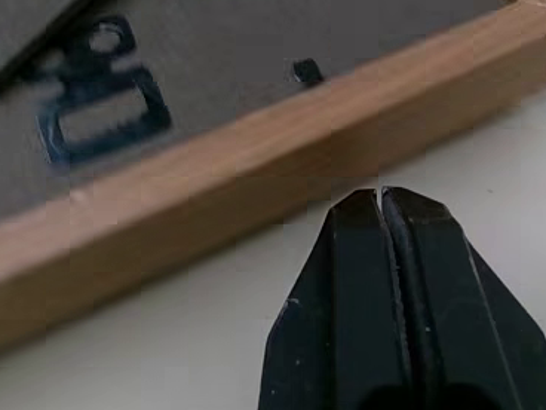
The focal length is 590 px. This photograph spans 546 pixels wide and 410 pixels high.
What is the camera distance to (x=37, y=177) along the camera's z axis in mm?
103

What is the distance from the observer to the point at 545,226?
0.359ft

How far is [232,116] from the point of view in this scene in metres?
0.101

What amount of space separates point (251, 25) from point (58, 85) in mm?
39

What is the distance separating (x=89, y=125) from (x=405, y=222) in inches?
2.53

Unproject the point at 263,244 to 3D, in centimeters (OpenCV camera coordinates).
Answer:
(-0.2, 0.7, 11.3)

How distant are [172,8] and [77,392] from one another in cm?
7.6

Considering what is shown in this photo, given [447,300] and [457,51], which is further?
[457,51]

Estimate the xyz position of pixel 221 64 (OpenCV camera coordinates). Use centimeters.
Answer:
(-1.0, -2.6, 10.9)

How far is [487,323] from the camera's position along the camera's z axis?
6.3 centimetres

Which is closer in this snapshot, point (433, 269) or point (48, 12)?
point (433, 269)

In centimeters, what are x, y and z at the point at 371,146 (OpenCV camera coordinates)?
(1.8, -1.1, 10.7)

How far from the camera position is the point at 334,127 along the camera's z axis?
100 mm

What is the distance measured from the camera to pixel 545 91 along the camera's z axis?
0.406ft

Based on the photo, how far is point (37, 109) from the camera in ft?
0.371

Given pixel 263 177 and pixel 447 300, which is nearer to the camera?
pixel 447 300

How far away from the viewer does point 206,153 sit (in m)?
0.099

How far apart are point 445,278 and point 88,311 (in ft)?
0.219

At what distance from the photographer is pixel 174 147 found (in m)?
0.100

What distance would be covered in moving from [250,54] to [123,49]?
1.09 inches

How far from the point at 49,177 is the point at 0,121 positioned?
0.062 feet
